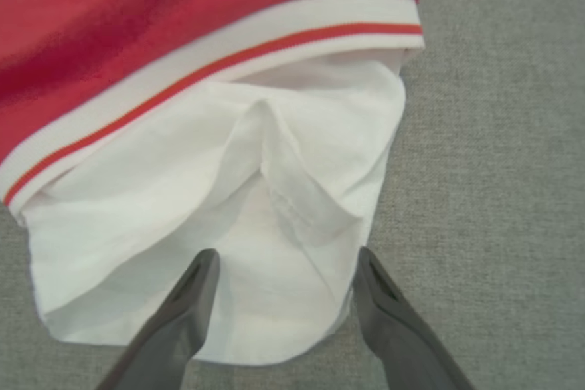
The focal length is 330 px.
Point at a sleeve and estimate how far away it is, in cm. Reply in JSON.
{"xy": [178, 193], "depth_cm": 11.0}
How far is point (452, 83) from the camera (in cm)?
12.7
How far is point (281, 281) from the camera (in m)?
0.11
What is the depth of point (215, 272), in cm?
10.1
